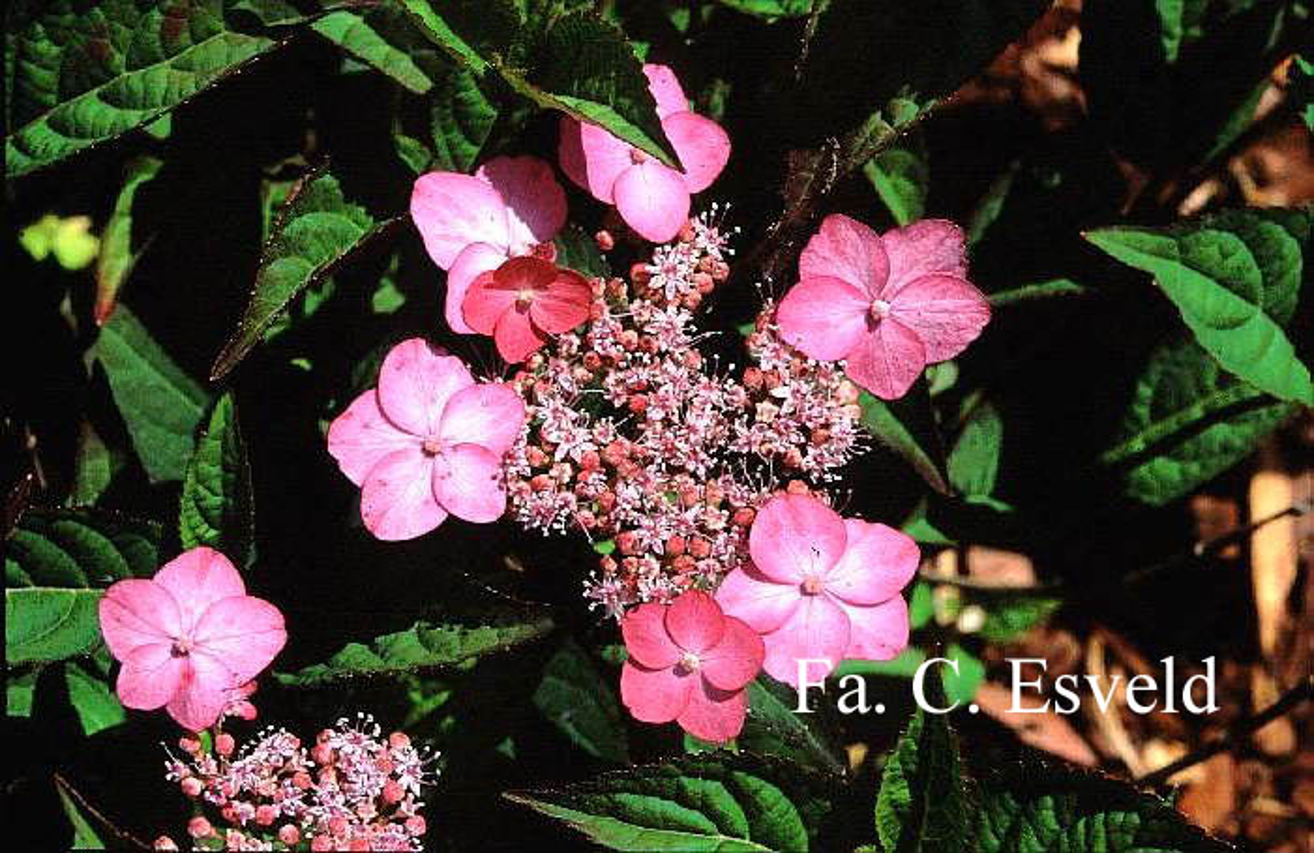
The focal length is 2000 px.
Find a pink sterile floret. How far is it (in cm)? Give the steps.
Position in the image: (821, 587)
Opposite edges: (737, 568), (906, 610)
Size in the image = sqrt((906 - 737)**2 + (610 - 568)**2) = 174 px
Actual size ~ 2.6 cm
Depth = focal length * actual size / size in the image = 2000 * 2.6 / 174 = 29.9 cm
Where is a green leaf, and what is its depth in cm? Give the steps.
Position in the image: (298, 257)
Opposite edges: (212, 379), (342, 192)
Size in the image = sqrt((342 - 212)**2 + (379 - 192)**2) = 228 px
Actual size ~ 3.3 cm
Depth = focal length * actual size / size in the image = 2000 * 3.3 / 228 = 28.9 cm
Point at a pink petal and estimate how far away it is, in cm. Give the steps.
Position in the image: (823, 317)
Opposite edges: (776, 317), (868, 315)
Size in the image = sqrt((868 - 776)**2 + (317 - 315)**2) = 92 px
Actual size ~ 1.4 cm
Depth = focal length * actual size / size in the image = 2000 * 1.4 / 92 = 30.4 cm
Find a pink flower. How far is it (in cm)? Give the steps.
Position in the image: (426, 443)
Opposite edges: (375, 535), (465, 368)
Size in the image = sqrt((465 - 375)**2 + (535 - 368)**2) = 190 px
Actual size ~ 2.8 cm
Depth = focal length * actual size / size in the image = 2000 * 2.8 / 190 = 29.5 cm
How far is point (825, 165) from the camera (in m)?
0.29
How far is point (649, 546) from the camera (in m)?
0.30
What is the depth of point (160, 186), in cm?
35.0
